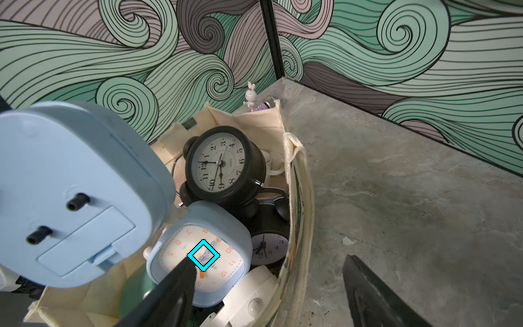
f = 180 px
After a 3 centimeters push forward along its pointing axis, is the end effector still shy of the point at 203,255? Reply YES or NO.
YES
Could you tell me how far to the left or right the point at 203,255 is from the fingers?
Left by 6.5 centimeters
